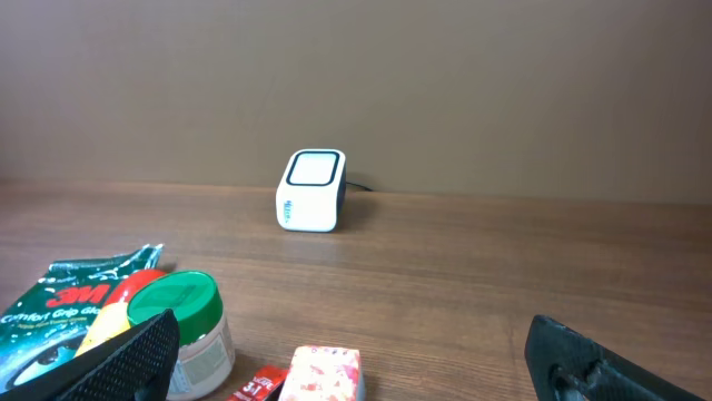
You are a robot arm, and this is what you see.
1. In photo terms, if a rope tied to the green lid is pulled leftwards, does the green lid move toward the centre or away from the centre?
away from the centre
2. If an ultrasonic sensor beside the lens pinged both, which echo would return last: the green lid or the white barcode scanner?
the white barcode scanner
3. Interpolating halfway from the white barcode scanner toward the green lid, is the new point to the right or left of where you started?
left
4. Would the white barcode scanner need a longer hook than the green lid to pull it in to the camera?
yes
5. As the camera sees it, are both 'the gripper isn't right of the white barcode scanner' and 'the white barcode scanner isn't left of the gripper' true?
no
